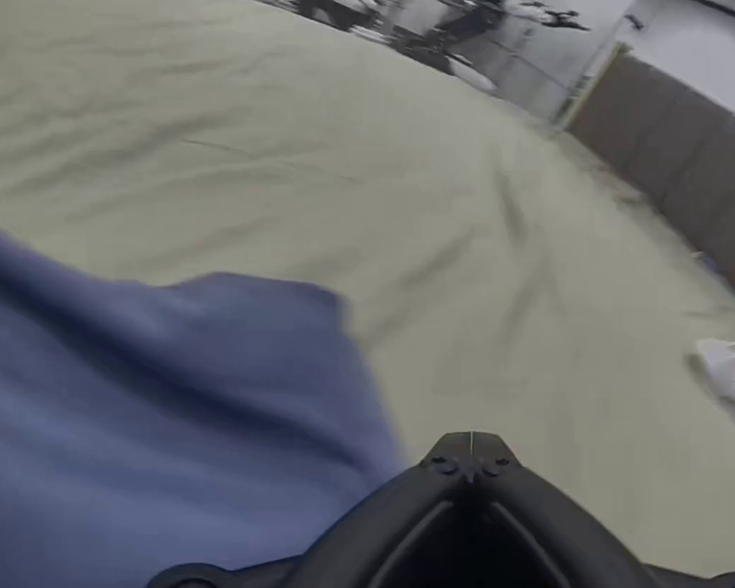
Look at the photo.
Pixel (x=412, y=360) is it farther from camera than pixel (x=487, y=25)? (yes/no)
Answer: No
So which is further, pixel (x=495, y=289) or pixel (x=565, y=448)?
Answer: Pixel (x=495, y=289)
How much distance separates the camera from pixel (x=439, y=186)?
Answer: 13.6 in
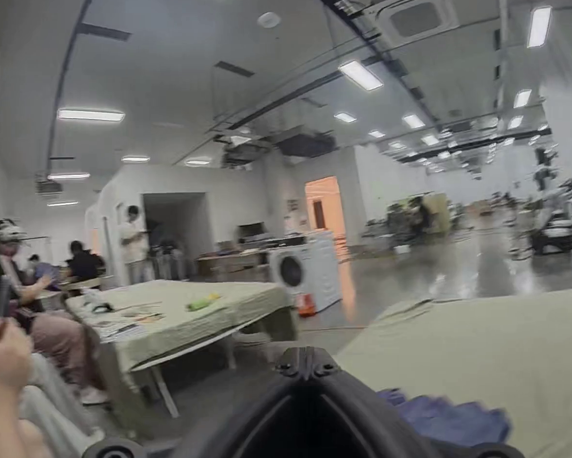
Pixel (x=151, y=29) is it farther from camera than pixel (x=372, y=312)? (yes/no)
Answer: Yes
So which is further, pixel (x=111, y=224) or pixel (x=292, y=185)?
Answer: Pixel (x=292, y=185)
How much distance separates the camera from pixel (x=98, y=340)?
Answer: 40.5 in
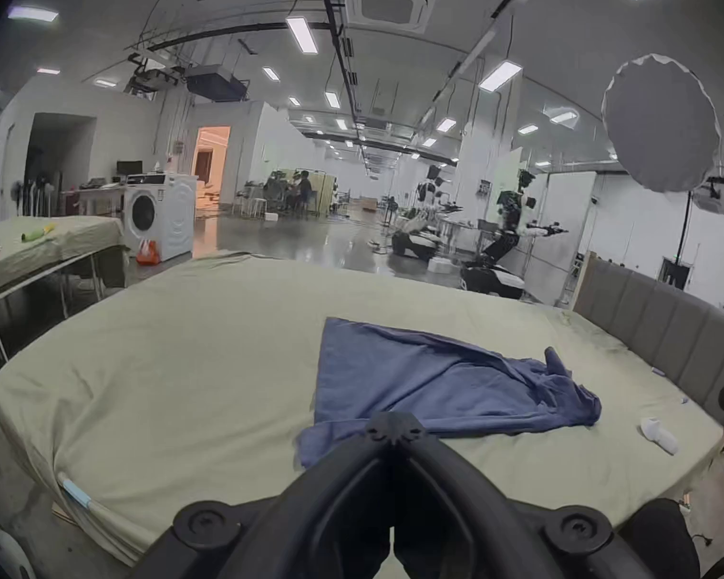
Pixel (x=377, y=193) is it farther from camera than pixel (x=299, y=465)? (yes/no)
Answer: Yes
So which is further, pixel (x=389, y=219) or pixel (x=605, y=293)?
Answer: Pixel (x=389, y=219)
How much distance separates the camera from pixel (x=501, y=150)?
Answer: 212.2 in
